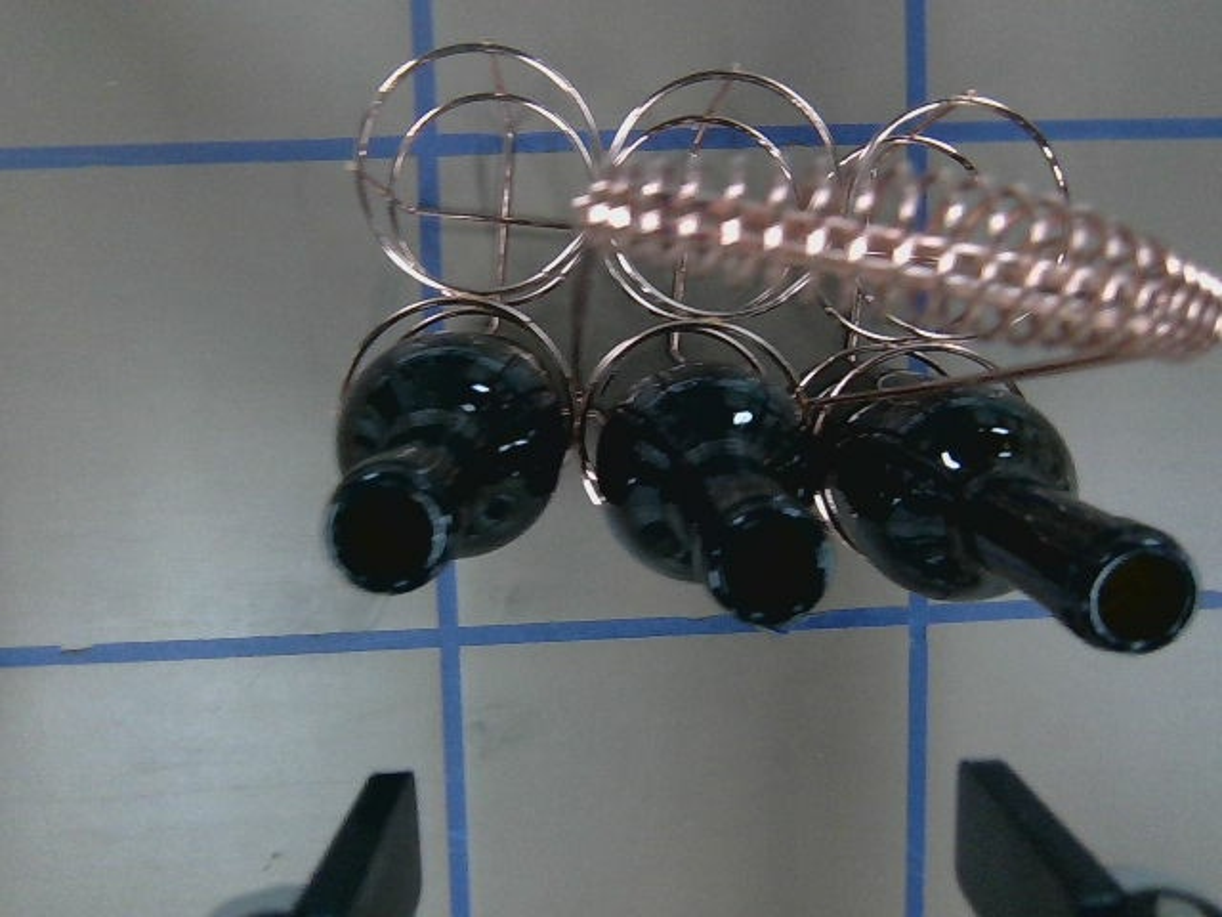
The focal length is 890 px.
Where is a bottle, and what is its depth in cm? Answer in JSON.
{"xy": [451, 438], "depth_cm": 21.4}
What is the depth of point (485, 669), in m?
0.449
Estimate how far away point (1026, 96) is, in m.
0.435
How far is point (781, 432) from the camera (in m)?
0.267
